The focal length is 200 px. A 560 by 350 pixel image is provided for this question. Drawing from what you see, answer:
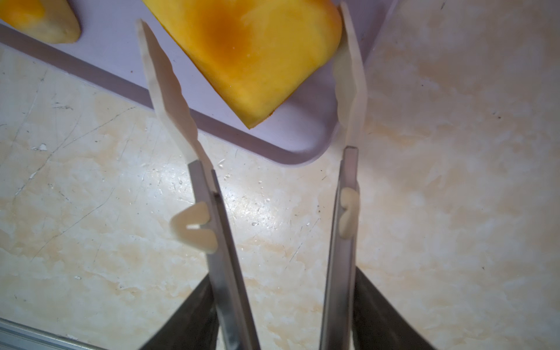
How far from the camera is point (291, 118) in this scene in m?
0.162

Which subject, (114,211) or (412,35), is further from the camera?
(114,211)

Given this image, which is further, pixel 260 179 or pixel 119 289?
pixel 119 289

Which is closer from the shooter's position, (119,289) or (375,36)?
(375,36)

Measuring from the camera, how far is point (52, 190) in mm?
190

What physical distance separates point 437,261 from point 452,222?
45 millimetres

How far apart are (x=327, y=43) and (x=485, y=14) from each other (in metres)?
0.133

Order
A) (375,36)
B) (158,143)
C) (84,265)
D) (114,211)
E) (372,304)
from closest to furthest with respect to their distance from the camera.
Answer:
(372,304) < (375,36) < (158,143) < (114,211) < (84,265)

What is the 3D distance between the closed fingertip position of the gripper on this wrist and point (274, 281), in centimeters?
14.0

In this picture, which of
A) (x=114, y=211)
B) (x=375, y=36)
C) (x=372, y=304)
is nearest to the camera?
(x=372, y=304)

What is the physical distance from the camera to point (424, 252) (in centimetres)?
20.3

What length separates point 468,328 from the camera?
0.237m

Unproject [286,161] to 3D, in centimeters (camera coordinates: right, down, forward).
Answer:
(0.4, -0.8, 16.7)

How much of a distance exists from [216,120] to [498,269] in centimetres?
32.1

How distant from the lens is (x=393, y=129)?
165mm

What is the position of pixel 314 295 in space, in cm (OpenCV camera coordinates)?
(3.7, 13.2, 22.5)

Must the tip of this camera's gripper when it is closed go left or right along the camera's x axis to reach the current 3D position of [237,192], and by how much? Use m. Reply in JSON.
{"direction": "left", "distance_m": 0.043}

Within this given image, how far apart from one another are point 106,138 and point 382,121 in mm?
239

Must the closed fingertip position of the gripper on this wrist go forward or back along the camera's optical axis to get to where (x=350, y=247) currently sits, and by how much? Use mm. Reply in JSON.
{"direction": "back", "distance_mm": 21}

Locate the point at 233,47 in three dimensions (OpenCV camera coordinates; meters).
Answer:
(-0.024, -0.057, 0.097)

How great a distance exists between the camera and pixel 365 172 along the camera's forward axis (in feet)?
0.582

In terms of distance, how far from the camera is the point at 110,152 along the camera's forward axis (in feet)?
0.581

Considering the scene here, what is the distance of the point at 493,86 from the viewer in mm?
153

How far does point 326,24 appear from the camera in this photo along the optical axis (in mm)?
99

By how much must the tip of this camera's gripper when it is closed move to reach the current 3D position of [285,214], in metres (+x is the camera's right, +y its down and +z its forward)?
(0.003, -0.012, 0.097)

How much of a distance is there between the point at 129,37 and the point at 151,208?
13.7 cm

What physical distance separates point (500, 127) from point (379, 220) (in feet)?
0.394
